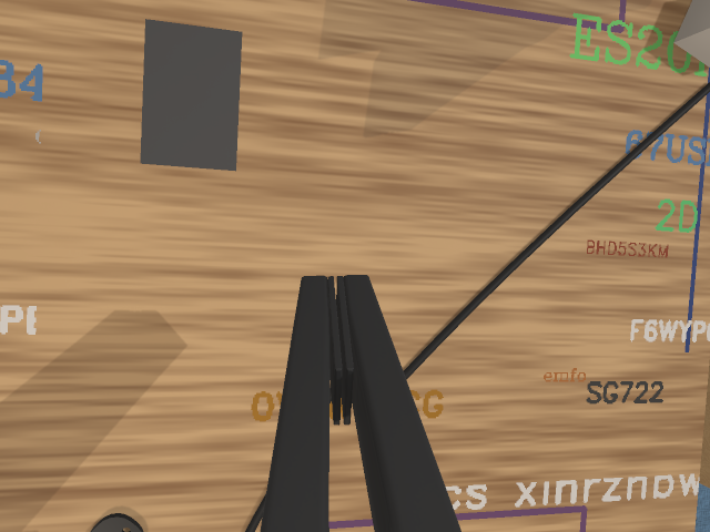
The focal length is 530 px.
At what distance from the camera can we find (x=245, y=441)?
249mm

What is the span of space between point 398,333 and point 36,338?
6.63 inches

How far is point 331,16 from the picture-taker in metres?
0.249

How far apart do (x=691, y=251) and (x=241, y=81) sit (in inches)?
10.48

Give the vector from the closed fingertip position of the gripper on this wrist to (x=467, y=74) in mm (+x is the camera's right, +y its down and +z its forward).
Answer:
(63, -109, 97)

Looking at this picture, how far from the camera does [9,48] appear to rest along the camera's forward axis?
0.211 metres

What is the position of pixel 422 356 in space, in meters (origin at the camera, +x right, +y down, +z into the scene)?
(0.033, 0.045, 0.268)

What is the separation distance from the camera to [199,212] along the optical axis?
237 millimetres

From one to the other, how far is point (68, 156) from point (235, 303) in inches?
3.84

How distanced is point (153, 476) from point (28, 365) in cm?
7.5

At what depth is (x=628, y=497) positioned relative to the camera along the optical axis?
31.3cm

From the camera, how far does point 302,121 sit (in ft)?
0.814

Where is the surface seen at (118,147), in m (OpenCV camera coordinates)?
(-0.105, -0.052, 0.225)

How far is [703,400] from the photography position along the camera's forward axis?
0.324m

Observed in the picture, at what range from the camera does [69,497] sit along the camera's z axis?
227 mm

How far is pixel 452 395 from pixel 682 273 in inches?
6.05

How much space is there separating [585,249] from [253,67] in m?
0.198

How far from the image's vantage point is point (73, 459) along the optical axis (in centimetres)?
22.7

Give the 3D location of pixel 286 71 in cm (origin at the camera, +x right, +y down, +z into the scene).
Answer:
(-3.2, -9.1, 24.5)
